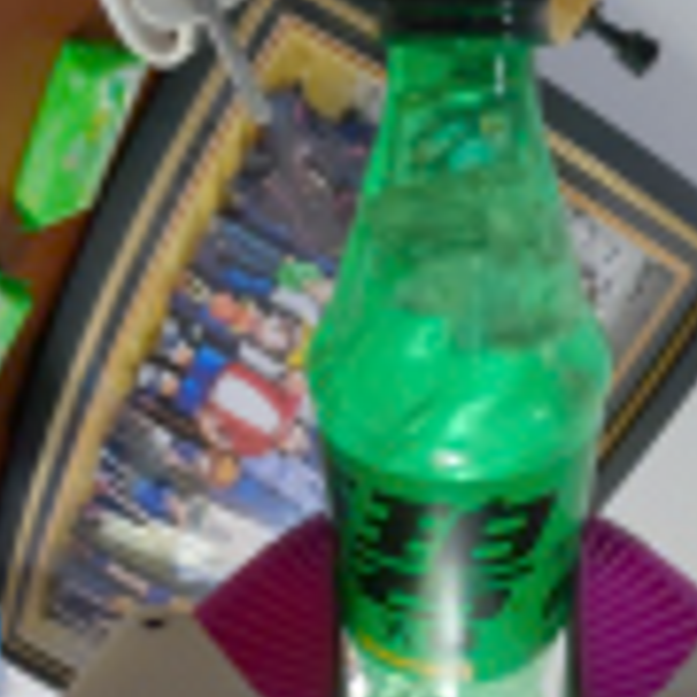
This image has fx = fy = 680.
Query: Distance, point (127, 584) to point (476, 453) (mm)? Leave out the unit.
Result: 450
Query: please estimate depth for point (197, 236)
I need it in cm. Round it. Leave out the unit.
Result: 37
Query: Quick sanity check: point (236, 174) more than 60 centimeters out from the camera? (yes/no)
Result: no
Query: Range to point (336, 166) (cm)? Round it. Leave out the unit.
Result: 35
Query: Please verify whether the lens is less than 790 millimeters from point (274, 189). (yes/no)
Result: yes
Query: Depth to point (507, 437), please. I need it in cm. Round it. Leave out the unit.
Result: 10
